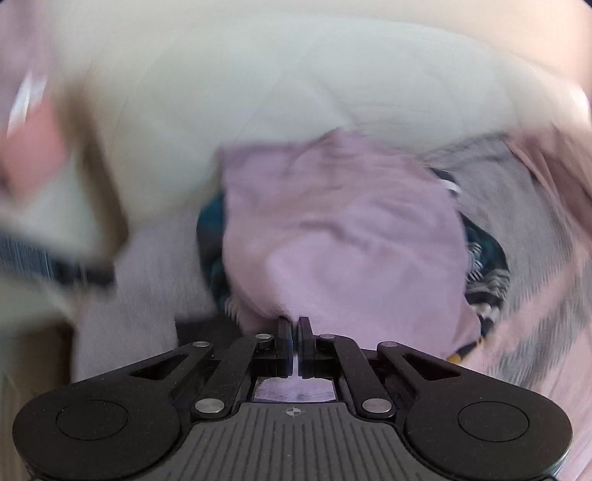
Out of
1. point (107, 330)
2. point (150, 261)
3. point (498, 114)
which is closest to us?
point (107, 330)

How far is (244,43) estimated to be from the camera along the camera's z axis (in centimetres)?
37.6

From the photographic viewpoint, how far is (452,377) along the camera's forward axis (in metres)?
0.07

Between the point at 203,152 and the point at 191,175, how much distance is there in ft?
0.14

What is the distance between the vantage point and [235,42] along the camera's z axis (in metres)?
0.37

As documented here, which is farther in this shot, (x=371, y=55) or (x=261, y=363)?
(x=371, y=55)

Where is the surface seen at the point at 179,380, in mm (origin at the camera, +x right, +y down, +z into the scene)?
(-30, 36, 63)

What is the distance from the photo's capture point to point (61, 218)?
36.9cm

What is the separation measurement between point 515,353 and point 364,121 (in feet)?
1.44

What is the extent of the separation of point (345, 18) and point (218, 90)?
0.876 feet

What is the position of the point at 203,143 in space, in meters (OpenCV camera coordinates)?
(-0.148, -0.158, 0.422)

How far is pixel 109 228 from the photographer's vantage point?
0.57m

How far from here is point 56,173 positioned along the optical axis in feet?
1.21

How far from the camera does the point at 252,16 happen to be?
0.37 m

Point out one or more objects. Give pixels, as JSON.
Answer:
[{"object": "lilac cloth", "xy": [343, 235]}]

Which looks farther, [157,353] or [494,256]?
[494,256]

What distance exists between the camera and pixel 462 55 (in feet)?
1.52

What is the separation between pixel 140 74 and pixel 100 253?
14.66 inches
